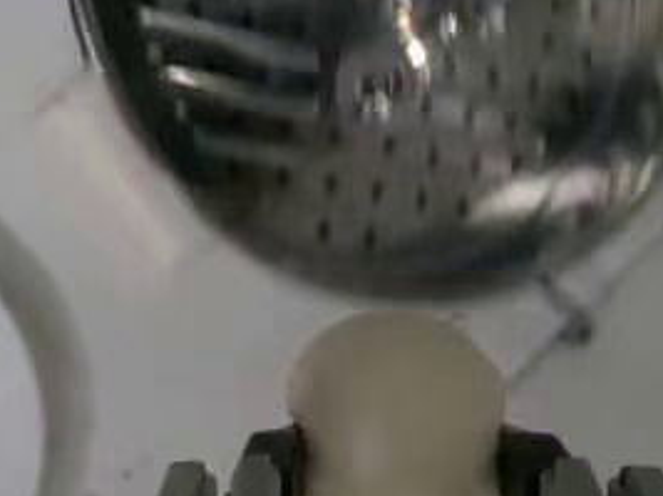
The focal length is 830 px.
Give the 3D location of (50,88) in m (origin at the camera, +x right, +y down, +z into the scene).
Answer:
(-0.174, -0.099, 0.518)

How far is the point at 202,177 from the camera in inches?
15.19

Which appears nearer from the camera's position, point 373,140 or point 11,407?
point 373,140

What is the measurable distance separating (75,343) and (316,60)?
260 millimetres

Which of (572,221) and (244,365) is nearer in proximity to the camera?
(572,221)

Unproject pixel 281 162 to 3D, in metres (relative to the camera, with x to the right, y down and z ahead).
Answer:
(-0.024, -0.042, 0.407)

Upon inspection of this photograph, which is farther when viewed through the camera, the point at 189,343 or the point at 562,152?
the point at 189,343

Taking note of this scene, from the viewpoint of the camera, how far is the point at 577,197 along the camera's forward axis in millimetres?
412

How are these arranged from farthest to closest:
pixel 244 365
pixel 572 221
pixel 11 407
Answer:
pixel 244 365
pixel 11 407
pixel 572 221

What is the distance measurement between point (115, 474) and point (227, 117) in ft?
0.953

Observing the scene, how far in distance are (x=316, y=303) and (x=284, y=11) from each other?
0.246 metres

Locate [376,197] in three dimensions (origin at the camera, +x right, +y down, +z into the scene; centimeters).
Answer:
(2.3, -2.6, 42.5)

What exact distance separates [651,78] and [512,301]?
0.254 meters

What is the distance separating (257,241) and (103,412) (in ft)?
0.735

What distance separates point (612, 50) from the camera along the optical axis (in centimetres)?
42.2

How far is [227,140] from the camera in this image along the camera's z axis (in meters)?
0.396

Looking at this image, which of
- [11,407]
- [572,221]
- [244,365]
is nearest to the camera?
[572,221]

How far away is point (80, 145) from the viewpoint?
0.533 meters

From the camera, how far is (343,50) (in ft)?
1.343

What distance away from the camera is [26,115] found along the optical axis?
20.34 inches

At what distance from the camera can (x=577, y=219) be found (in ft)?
1.333

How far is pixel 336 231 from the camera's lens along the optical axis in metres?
0.420

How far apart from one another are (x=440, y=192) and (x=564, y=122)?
0.074 metres
